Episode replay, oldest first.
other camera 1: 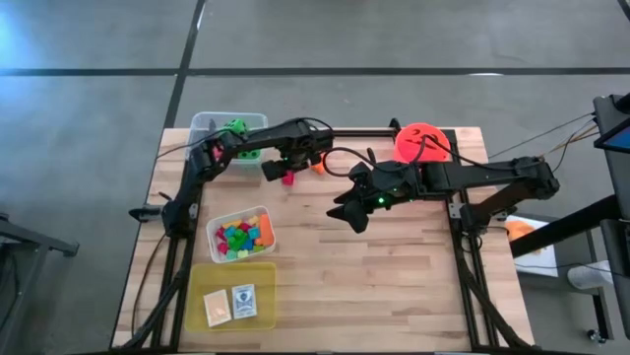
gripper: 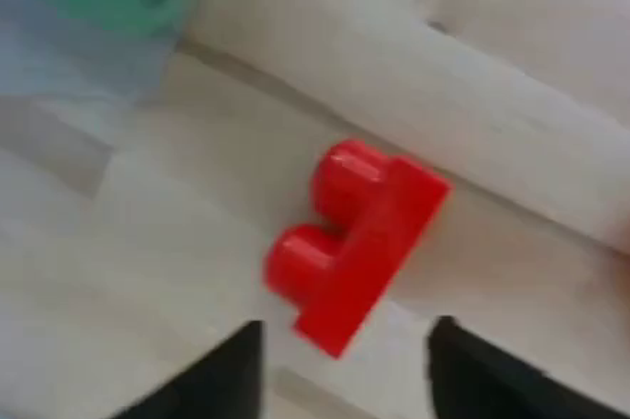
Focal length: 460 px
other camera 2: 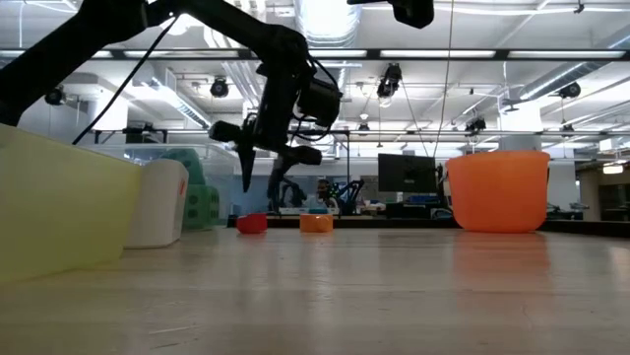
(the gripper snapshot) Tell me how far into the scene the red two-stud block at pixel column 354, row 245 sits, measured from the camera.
approx. 12.8cm

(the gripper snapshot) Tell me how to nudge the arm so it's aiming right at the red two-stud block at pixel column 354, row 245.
right: 0.5cm / up: 1.4cm

